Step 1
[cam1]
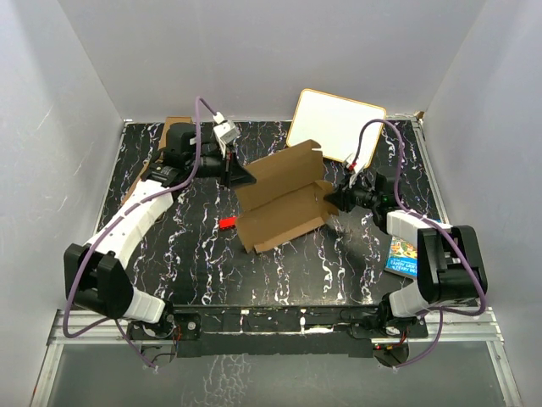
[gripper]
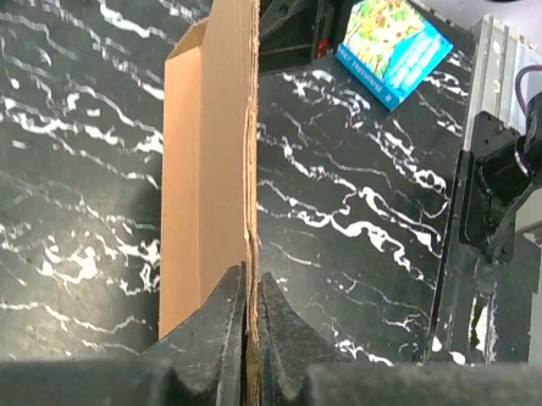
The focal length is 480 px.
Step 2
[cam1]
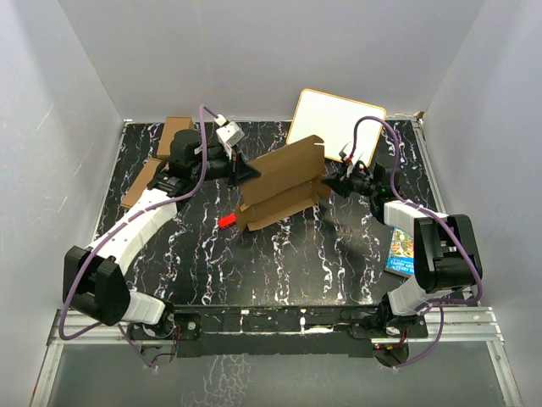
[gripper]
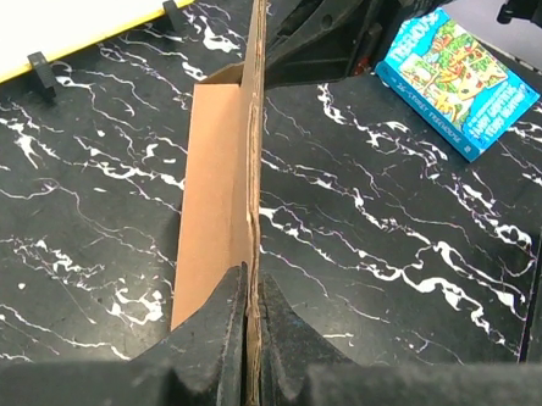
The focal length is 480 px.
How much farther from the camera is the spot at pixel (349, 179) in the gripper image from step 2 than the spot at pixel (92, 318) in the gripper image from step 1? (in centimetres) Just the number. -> 13.5
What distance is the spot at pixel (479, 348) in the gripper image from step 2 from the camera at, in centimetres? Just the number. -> 44.1
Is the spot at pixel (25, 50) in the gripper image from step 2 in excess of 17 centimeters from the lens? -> yes
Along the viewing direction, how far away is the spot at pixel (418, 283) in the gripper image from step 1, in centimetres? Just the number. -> 48.8
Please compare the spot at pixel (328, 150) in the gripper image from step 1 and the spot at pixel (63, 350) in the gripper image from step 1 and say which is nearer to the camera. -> spot at pixel (63, 350) in the gripper image from step 1
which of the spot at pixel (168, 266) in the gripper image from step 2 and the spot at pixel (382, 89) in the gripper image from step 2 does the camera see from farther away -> spot at pixel (382, 89) in the gripper image from step 2
